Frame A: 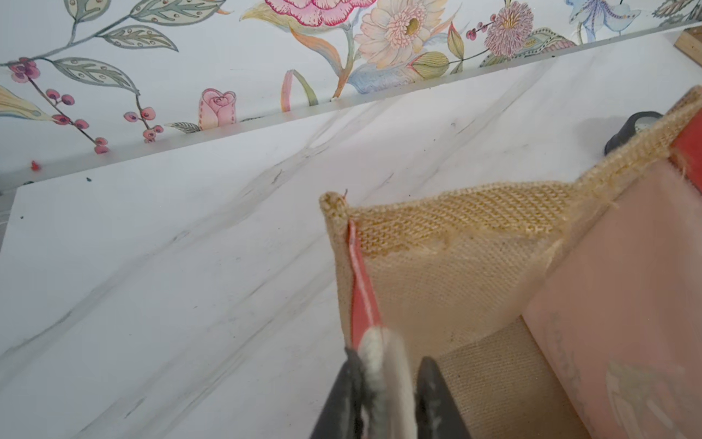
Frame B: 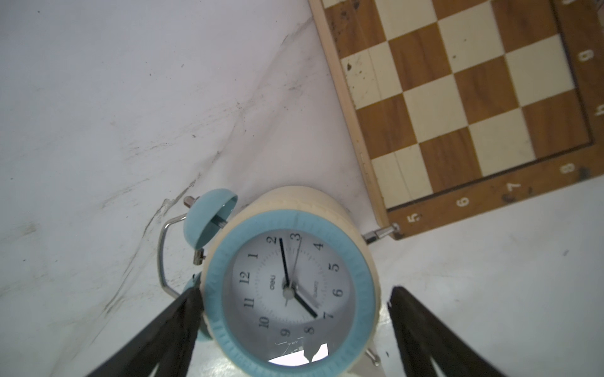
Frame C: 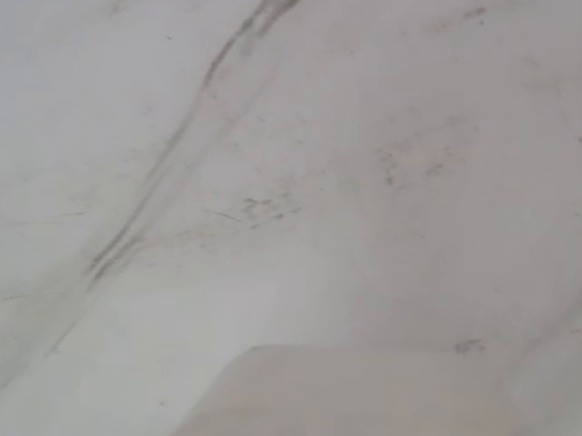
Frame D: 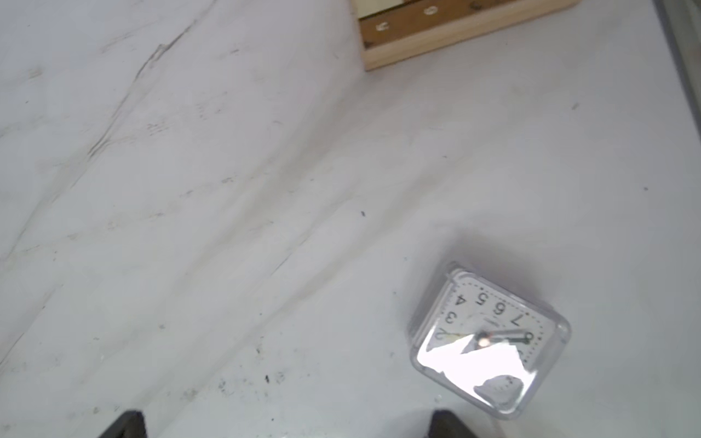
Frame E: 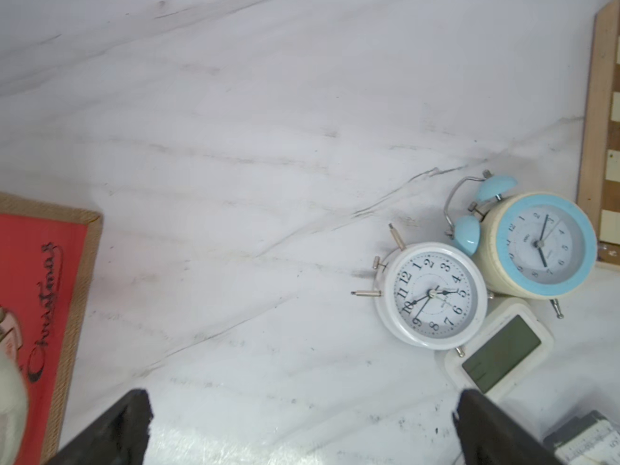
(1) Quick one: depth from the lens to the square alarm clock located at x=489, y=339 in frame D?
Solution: Somewhere near 203 millimetres.
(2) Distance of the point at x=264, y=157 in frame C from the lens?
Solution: Estimated at 170 millimetres.
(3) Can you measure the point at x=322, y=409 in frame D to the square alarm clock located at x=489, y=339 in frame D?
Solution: Looks like 108 millimetres.
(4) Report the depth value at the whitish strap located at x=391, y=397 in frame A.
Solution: Estimated at 89 millimetres.
